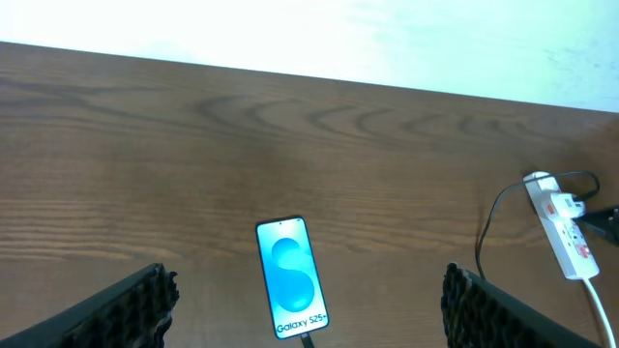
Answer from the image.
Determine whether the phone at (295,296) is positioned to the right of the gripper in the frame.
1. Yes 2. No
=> 2. No
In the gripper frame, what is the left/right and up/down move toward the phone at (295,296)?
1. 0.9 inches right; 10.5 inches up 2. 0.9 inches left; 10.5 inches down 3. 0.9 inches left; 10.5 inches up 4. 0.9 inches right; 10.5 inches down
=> 2. 0.9 inches left; 10.5 inches down
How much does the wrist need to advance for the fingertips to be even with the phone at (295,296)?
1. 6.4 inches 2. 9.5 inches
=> 2. 9.5 inches
